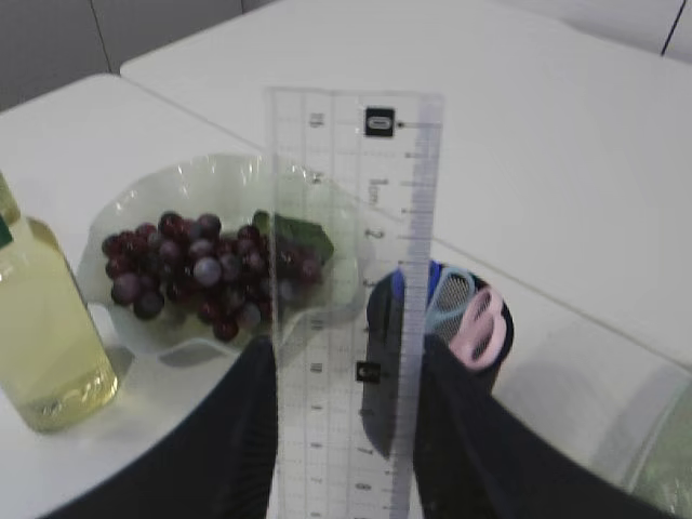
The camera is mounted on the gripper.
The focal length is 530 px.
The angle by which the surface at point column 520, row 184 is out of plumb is 90 degrees.
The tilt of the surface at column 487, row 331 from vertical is 43 degrees.
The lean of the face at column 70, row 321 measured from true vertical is 2 degrees.
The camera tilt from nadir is 45 degrees.
